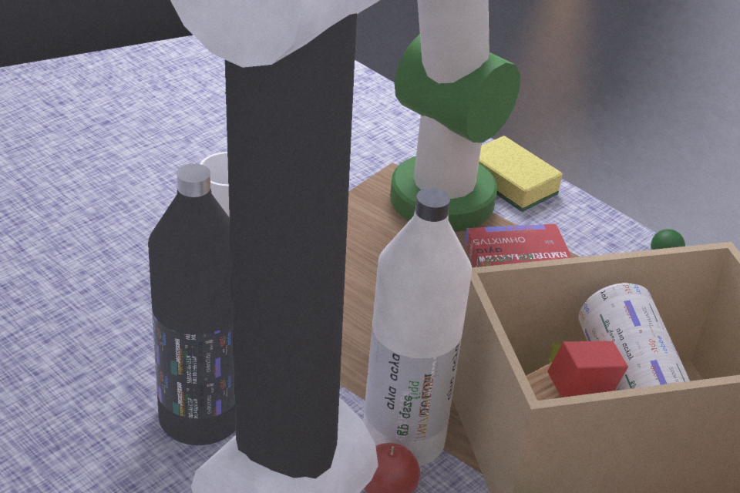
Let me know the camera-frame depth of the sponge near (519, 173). 158.8 centimeters.
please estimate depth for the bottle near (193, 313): 110.9 centimeters.
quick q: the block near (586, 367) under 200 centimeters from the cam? Yes.
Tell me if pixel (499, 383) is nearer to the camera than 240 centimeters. Yes.
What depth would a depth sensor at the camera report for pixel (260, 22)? 67.7 centimeters.
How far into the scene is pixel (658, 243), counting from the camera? 149.4 centimeters.
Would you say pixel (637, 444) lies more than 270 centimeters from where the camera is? No.
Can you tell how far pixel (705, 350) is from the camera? 133.2 centimeters.
